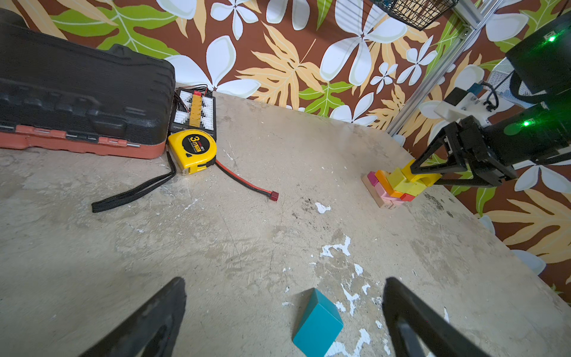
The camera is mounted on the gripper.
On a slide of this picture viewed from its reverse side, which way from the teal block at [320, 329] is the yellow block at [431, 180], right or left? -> left
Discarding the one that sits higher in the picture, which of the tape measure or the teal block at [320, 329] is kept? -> the teal block
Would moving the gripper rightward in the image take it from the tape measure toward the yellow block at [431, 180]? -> yes
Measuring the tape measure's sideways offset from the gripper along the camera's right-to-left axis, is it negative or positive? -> positive
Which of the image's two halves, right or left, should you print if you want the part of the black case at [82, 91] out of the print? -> right
